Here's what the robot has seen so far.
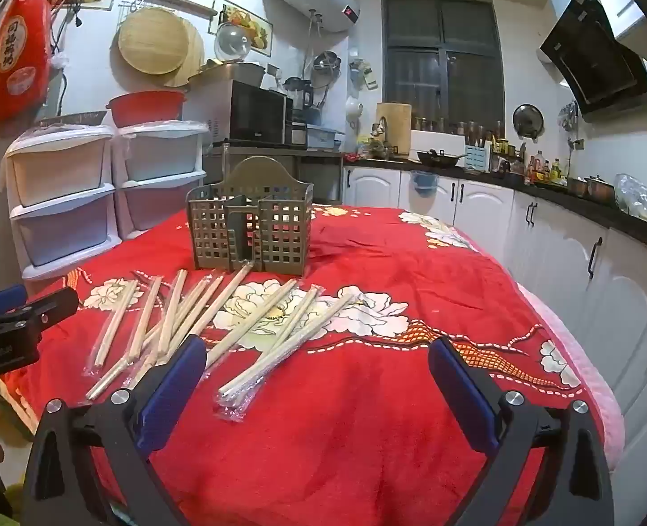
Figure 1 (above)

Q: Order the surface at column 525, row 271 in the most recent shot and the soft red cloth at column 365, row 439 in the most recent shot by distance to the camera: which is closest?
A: the soft red cloth at column 365, row 439 in the most recent shot
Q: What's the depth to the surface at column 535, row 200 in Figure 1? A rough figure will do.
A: 1.11 meters
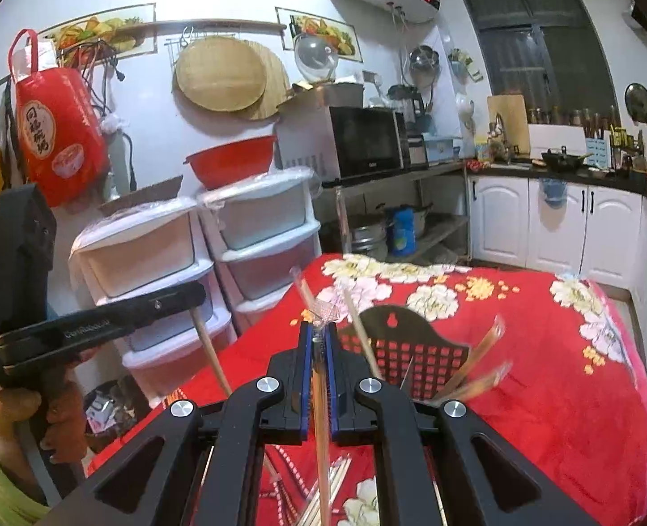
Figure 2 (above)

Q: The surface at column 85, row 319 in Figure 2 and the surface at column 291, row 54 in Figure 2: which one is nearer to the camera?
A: the surface at column 85, row 319 in Figure 2
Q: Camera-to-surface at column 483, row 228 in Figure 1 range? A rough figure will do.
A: 1.66 meters
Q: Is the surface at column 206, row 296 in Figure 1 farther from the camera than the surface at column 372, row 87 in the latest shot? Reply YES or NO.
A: NO
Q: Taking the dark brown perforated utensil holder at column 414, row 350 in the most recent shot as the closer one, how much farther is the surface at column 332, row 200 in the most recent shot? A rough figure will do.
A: 0.63 meters
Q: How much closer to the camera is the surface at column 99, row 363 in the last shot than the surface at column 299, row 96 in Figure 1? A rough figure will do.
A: 0.63 meters
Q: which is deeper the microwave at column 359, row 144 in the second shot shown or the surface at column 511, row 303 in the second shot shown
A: the microwave at column 359, row 144 in the second shot shown
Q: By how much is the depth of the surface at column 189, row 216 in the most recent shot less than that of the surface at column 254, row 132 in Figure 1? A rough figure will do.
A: 0.40 meters
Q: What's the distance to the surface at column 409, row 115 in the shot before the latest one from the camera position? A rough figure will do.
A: 2.09 meters
